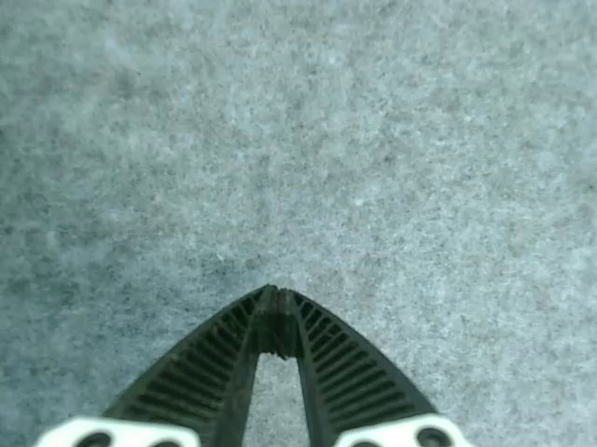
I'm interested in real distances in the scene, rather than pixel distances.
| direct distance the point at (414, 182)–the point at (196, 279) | 8.0 cm |
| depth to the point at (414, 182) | 14.5 cm |
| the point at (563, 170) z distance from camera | 15.2 cm |
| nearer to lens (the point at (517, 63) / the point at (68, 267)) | the point at (68, 267) |
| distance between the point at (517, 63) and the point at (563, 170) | 4.2 cm |
